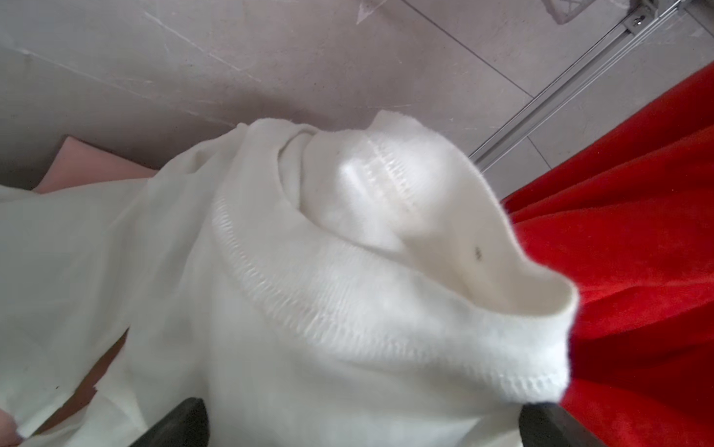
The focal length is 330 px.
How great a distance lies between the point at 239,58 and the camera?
26.7 centimetres

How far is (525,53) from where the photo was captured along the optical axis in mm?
447

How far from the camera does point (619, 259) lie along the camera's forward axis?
0.105 metres

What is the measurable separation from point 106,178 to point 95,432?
0.147 metres

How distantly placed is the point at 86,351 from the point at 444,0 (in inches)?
14.47

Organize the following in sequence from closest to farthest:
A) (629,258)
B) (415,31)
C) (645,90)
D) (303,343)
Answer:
1. (303,343)
2. (629,258)
3. (415,31)
4. (645,90)

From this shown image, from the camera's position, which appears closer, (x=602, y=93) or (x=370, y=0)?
(x=370, y=0)

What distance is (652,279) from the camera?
10.0cm

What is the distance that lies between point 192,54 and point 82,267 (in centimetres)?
15.4

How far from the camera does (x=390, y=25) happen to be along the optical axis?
0.311 meters

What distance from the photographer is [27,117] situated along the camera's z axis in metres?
0.224

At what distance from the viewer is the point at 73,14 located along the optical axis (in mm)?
197

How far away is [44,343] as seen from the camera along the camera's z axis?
0.168 m

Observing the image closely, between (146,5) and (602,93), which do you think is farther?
(602,93)

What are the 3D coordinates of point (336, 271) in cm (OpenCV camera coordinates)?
(-0.5, 1.1, 7.8)

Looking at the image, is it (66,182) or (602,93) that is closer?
(66,182)

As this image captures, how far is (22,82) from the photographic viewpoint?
0.210 m

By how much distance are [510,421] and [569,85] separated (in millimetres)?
604

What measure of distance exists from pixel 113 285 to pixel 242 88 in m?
0.181

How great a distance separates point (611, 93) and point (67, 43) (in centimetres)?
66.3

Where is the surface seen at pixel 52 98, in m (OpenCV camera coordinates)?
(-0.199, -0.076, 0.223)

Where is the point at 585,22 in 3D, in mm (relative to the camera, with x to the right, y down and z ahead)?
(314, -256, 448)

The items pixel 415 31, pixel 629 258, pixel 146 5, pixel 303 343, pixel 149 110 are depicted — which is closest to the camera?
pixel 303 343
